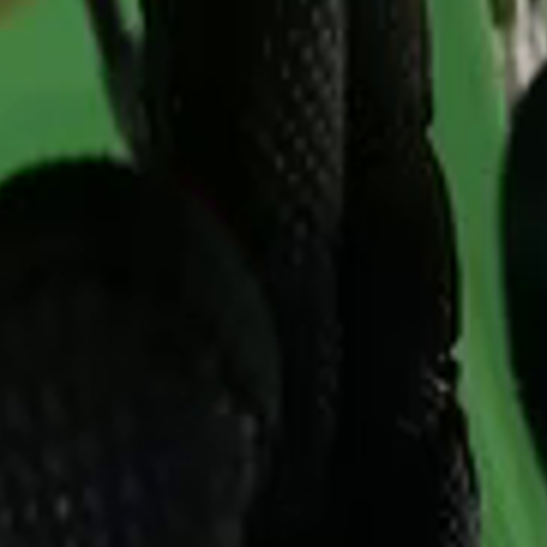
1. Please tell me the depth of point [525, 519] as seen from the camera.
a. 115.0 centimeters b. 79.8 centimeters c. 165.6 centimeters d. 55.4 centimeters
c
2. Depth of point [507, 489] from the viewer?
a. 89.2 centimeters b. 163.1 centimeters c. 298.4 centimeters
b
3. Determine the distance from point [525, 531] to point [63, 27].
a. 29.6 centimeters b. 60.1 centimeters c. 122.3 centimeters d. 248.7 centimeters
c
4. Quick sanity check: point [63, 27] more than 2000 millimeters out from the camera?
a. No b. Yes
a
